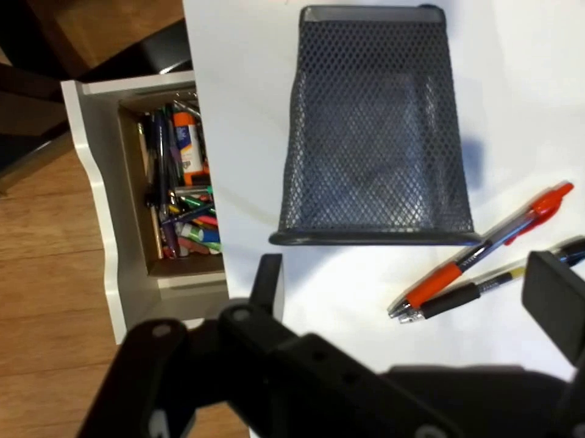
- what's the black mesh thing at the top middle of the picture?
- a mesh pen holder
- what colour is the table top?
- the table top is white.
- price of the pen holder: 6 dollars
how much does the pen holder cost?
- the pen holder costs 6 dollars.
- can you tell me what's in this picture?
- a black mesh holder and two pens sit on a white surface, next to an open drawer full of pens and other stationery, with a wooden floor below and a black gripper at the bottom.
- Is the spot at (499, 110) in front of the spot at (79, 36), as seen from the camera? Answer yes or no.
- yes
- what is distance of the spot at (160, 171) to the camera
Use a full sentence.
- The range from the camera to the spot at (160, 171) is 64.2 cm.
